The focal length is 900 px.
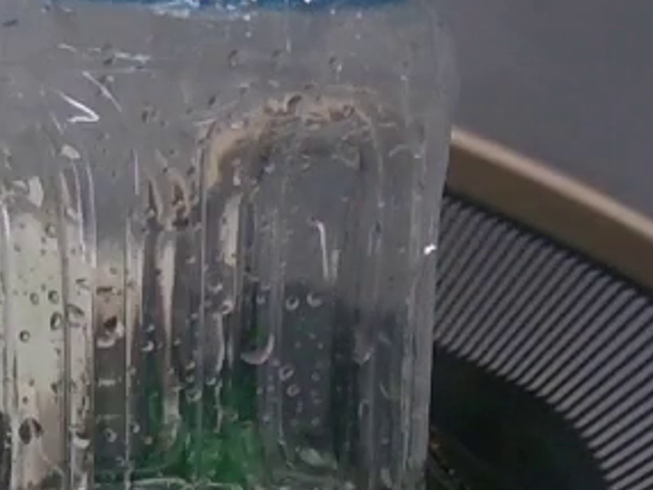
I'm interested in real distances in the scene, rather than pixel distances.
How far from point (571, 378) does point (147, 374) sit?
0.356 m

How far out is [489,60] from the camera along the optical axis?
456mm

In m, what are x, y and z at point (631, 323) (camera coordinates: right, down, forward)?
(0.129, 0.035, 0.394)

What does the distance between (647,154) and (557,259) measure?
0.306 ft

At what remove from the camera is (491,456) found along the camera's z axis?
0.470 meters

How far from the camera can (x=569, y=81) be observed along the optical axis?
44.5 cm

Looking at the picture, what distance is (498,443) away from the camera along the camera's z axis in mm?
464

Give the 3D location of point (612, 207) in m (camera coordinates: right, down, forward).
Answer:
(0.114, -0.014, 0.375)

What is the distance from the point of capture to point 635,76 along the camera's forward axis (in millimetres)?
430

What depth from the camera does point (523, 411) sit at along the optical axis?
44.8 centimetres

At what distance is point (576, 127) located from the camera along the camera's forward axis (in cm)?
45.8

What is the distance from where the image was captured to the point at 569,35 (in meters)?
0.430

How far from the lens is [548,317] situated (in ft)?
1.351

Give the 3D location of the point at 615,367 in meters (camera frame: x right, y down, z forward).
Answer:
(0.127, 0.055, 0.407)

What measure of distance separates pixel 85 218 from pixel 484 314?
342 millimetres

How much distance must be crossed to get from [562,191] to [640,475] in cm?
13.6
